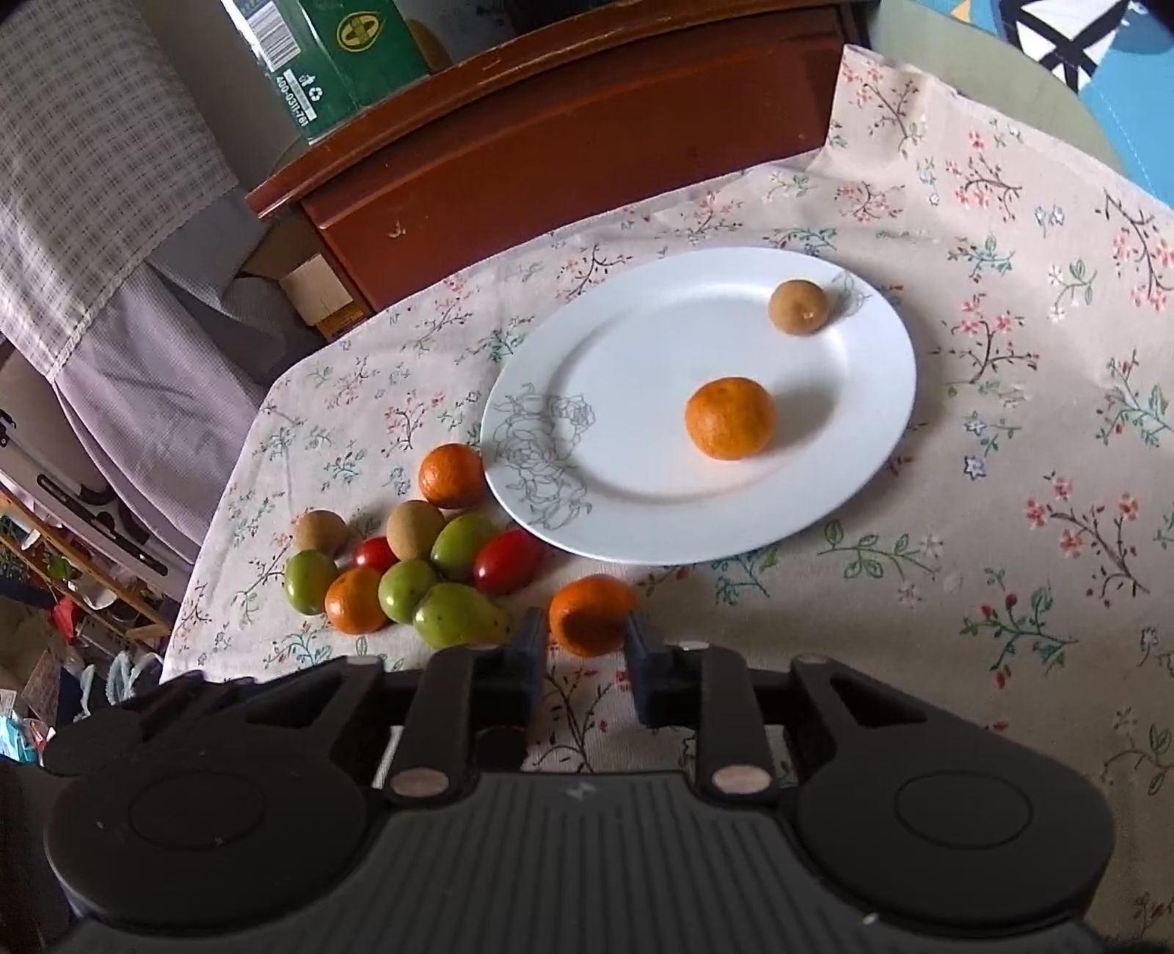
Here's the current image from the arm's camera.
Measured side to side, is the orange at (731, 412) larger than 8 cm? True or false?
False
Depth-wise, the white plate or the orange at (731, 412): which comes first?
The orange
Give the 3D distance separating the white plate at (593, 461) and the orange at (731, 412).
7.2 cm
